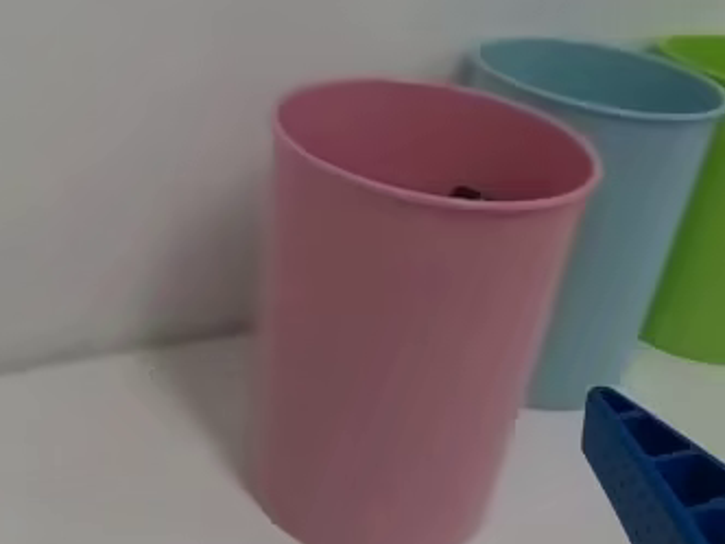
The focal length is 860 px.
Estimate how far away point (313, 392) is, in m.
0.428
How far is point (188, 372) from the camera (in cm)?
59.2
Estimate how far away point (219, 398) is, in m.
0.571
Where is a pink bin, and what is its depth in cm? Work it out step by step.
Position in the image: (400, 346)
Edges: (263, 313), (542, 334)
Apparent size = sqrt((542 - 263)**2 + (334 - 313)**2) = 280 px
Actual size ~ 14.0 cm
Distance from the camera = focal length * actual size / apparent size = 860 * 14.0 / 280 = 43.0 cm
